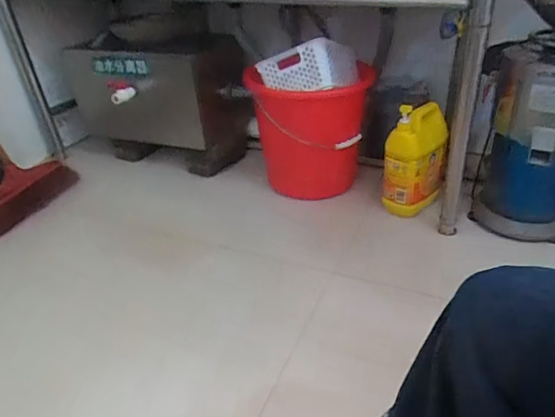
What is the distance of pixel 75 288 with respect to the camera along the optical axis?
4.316ft

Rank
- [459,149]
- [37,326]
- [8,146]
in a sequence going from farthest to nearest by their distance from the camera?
[8,146], [459,149], [37,326]

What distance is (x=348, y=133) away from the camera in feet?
4.29

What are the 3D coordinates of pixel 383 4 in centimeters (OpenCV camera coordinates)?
(22.8, -43.9, 100.0)

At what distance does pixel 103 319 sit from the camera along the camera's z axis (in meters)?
1.29

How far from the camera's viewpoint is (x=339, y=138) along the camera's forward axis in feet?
4.21

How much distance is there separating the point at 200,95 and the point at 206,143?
15.3cm

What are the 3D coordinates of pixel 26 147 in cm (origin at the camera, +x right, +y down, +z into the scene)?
(-90.3, -22.0, 175.1)

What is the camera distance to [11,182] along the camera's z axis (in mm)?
1363

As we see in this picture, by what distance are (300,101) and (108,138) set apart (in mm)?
829

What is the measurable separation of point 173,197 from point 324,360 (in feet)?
2.49

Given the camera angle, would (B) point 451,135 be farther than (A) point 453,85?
No

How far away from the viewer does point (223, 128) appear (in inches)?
60.76

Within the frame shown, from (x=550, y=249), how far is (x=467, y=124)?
16.06 inches

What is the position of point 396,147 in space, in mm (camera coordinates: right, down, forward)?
(310, -158, 1199)

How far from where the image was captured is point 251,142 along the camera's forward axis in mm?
1607

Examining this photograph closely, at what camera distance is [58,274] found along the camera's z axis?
4.311ft

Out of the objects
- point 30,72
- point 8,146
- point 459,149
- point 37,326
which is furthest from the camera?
point 8,146

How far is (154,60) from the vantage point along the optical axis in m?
1.35

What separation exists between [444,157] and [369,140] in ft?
0.89

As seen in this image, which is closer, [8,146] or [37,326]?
[37,326]

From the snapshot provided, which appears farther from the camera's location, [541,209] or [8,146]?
[8,146]

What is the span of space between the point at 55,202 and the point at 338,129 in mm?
861
